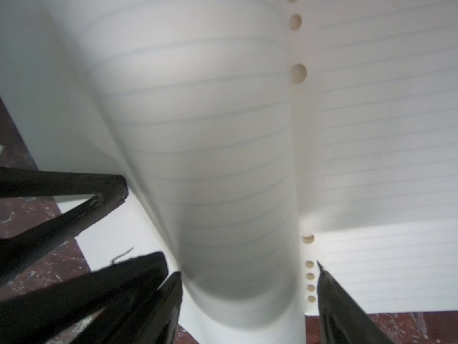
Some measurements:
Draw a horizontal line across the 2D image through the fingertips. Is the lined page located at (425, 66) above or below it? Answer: Above
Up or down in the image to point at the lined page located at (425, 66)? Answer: Up
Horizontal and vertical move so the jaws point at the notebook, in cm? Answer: 3.4 centimetres right, 6.1 centimetres up
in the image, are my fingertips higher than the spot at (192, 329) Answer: Yes
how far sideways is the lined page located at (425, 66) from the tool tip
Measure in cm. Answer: 7.7 centimetres right
